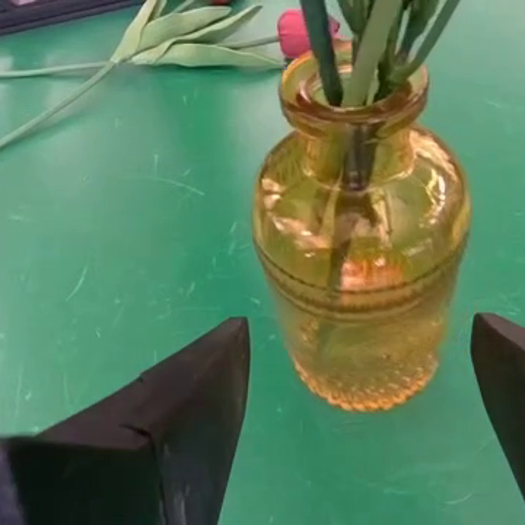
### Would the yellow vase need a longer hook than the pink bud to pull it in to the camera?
no

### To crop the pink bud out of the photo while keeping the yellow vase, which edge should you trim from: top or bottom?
top

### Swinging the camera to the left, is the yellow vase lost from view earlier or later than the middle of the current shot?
earlier

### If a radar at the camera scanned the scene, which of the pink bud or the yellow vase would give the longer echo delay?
the pink bud

